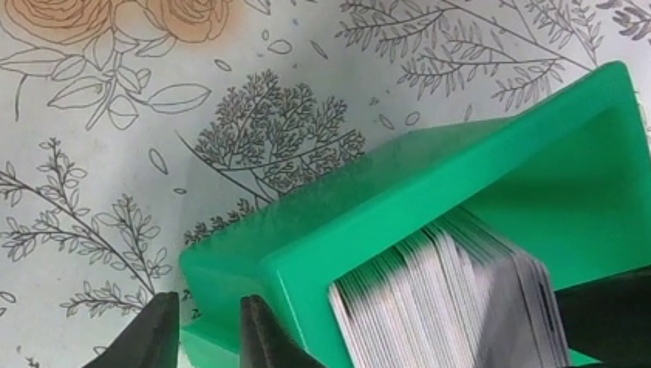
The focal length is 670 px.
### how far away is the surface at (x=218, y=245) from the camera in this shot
7.4in

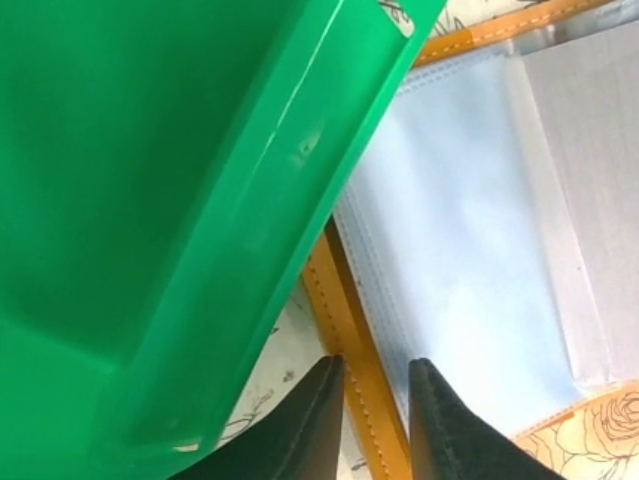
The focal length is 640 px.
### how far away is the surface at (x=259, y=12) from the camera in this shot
5.6in

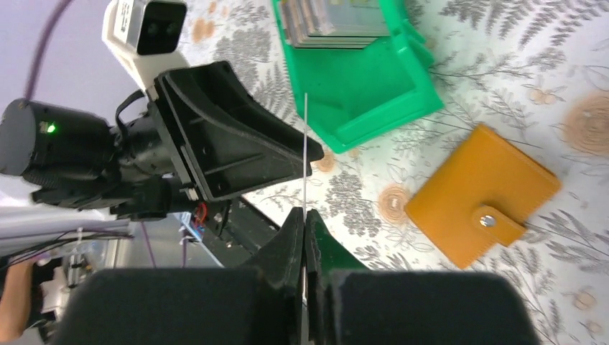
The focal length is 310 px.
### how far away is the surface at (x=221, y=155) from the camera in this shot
9.0in

